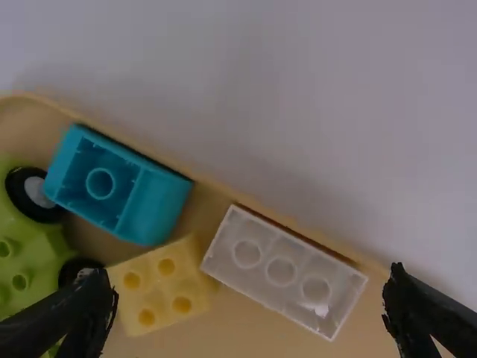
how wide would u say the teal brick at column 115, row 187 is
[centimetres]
3.4 centimetres
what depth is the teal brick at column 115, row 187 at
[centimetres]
11.9 centimetres
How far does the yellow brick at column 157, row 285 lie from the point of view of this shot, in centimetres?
12.0 centimetres
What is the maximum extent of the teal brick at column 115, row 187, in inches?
2.3 inches
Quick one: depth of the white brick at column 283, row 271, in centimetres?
12.3 centimetres
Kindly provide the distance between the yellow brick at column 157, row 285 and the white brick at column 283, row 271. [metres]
0.053 metres
